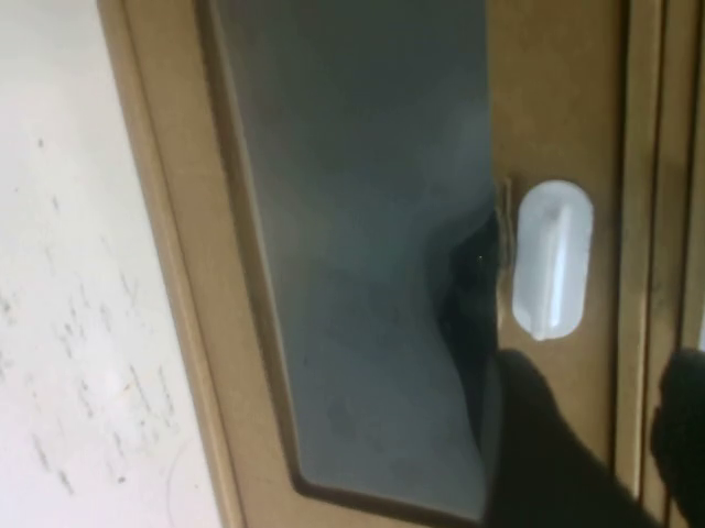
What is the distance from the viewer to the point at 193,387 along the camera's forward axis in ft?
0.684

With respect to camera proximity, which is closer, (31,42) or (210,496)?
(31,42)

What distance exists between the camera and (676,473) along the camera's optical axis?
0.111 metres

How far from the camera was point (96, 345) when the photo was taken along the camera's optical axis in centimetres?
18.4

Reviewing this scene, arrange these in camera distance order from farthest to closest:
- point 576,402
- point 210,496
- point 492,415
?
point 210,496 > point 576,402 > point 492,415

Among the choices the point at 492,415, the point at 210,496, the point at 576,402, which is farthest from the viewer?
the point at 210,496

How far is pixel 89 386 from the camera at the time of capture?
0.183m

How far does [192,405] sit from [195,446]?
0.58 inches

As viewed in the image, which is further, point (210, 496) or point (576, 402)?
point (210, 496)

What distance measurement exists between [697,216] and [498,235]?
0.120ft

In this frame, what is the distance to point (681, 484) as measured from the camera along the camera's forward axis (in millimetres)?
110

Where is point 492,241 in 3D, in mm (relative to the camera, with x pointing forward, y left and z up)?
(140, -31, 6)

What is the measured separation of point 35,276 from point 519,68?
0.123 m

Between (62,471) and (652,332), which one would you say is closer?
(652,332)

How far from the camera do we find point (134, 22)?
16.2 cm

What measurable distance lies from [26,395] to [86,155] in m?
0.063

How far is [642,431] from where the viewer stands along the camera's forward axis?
0.457 ft

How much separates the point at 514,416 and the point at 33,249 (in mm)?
127

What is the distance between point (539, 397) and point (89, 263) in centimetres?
12.9

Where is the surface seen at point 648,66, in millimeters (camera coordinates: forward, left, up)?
(116, -52, 35)

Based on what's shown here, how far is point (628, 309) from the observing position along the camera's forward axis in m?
0.131

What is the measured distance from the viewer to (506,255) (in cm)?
14.1

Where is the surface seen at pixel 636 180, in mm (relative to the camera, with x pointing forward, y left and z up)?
(123, -53, 17)
